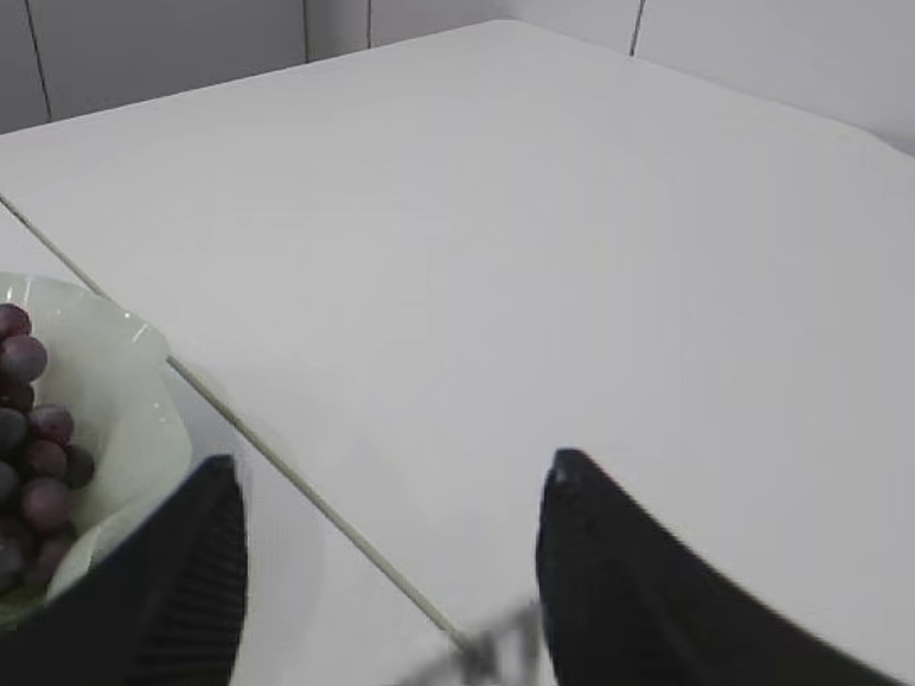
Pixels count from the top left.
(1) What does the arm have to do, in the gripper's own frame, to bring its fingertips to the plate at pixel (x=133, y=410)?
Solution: 9.6cm to the left, 9.8cm down, 17.8cm forward
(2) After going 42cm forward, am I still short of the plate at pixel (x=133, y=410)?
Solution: no
